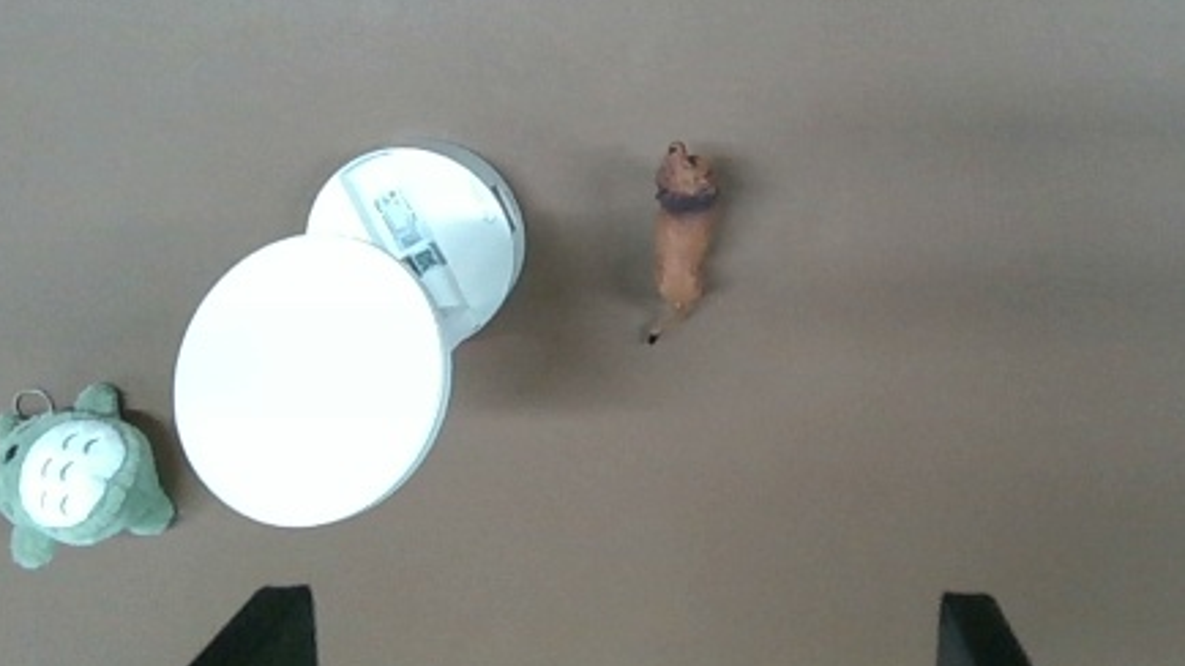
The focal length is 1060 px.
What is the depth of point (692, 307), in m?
0.636
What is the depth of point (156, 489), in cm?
65.8
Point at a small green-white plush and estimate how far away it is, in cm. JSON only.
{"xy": [72, 481], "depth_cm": 60.4}
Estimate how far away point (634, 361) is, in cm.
64.5
